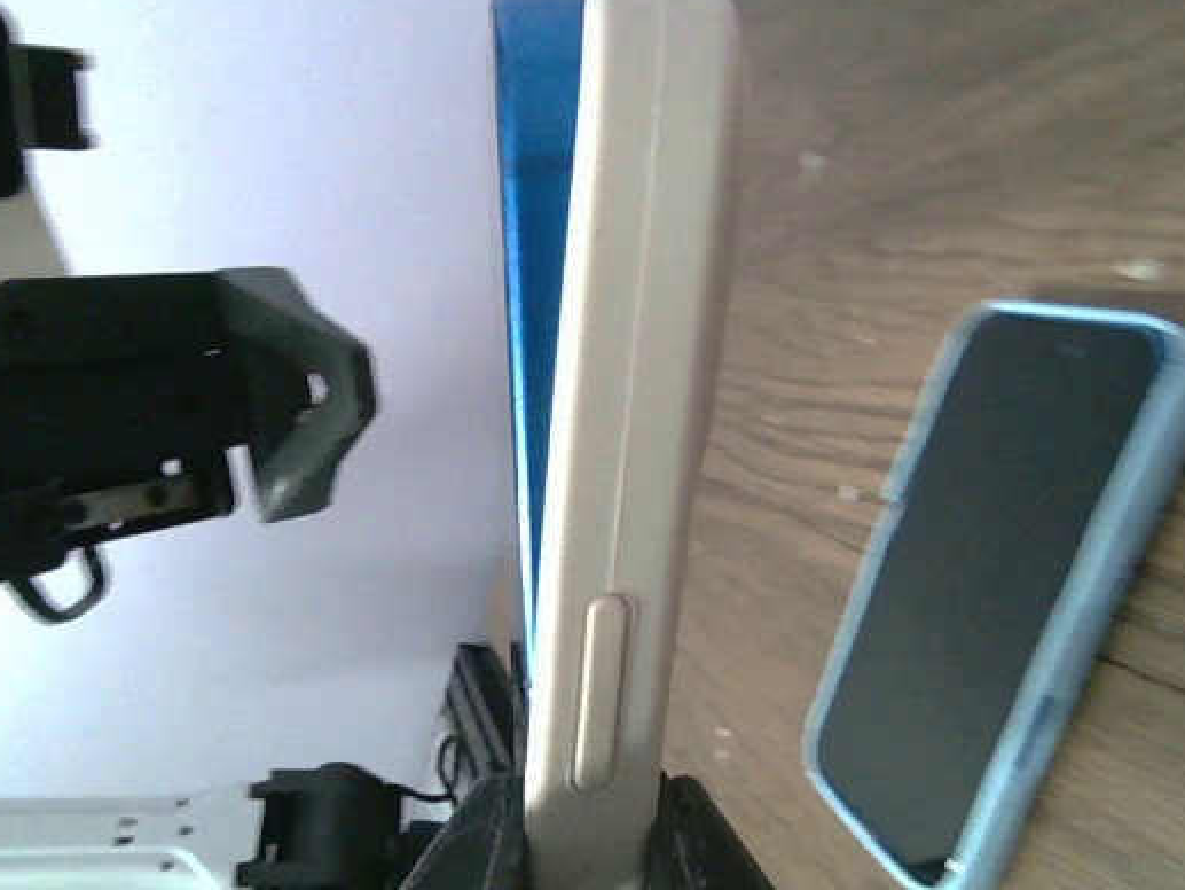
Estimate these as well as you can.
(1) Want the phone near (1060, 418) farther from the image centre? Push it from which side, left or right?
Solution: Left.
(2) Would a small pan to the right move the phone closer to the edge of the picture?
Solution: No.
